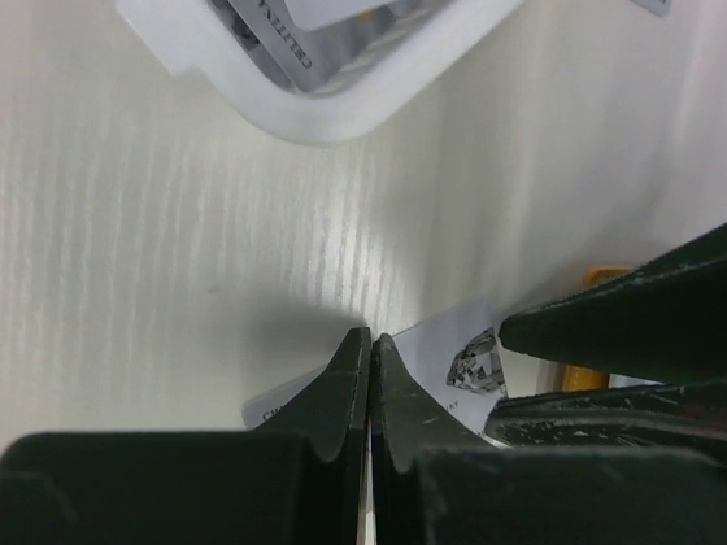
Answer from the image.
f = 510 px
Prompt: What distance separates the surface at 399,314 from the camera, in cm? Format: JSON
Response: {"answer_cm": 15.5}

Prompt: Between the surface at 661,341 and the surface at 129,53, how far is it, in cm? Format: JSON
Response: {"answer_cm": 16.1}

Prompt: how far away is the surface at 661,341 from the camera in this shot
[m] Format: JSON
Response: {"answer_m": 0.148}

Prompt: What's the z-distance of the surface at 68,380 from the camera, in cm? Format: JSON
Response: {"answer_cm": 12.2}

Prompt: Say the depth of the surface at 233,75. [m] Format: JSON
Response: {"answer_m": 0.087}

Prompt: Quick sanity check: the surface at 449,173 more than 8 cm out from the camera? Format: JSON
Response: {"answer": true}

